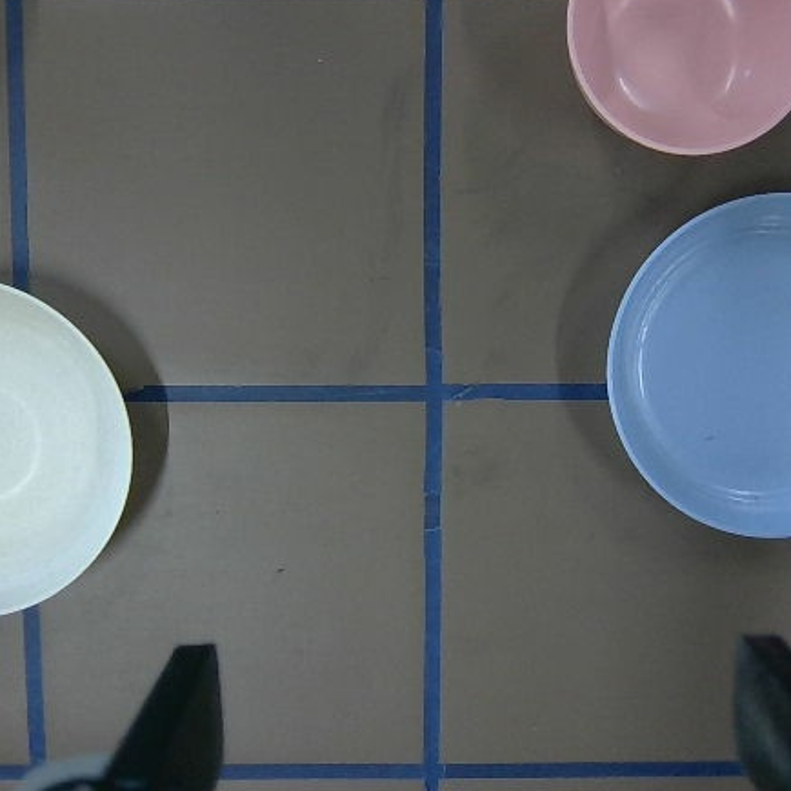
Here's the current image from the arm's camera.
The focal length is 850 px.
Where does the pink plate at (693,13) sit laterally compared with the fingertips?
It comes to 5.9 inches to the right.
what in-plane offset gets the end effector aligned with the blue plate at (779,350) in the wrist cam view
Move the gripper 8.2 inches to the right and 0.9 inches up.
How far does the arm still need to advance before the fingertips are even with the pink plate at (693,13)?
Roughly 13.9 inches ahead of the tips.
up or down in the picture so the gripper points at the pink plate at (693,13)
Looks like up.
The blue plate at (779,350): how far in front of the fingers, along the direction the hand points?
Around 13.9 inches forward.
